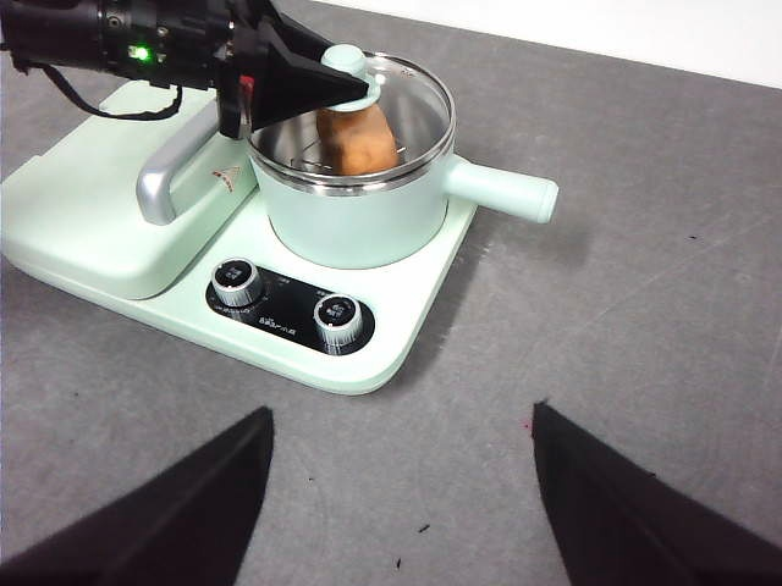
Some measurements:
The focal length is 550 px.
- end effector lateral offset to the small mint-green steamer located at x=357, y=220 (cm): 3 to the left
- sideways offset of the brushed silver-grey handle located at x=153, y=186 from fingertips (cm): 18 to the left
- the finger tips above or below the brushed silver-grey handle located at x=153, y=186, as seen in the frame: below
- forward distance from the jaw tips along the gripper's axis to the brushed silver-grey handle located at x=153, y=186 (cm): 29
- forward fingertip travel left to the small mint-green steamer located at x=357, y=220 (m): 0.27
